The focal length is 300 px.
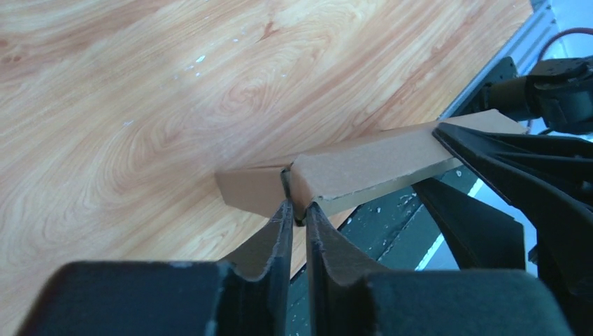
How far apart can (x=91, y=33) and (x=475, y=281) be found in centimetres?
27.8

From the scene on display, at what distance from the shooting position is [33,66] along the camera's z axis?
20.2 centimetres

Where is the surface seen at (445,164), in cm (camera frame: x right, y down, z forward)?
(8.7, -0.4, 18.3)

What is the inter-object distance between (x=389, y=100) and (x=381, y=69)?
1.49 inches

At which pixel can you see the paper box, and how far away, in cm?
(363,168), 15.5 cm

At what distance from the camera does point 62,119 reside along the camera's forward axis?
0.688 ft

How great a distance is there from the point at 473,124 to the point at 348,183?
0.434 ft

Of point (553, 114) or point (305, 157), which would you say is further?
point (553, 114)

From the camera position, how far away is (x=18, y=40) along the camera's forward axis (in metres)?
0.199

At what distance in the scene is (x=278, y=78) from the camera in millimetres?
293

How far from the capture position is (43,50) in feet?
0.674

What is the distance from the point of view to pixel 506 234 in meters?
0.185

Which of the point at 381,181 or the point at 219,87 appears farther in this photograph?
the point at 219,87

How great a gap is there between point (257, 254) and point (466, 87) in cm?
46.4

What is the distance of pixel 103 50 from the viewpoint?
222 mm

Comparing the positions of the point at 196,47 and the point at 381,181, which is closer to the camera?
the point at 381,181

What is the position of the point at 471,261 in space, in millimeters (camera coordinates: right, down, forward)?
(95, 51, 169)

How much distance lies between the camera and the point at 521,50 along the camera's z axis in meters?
0.523
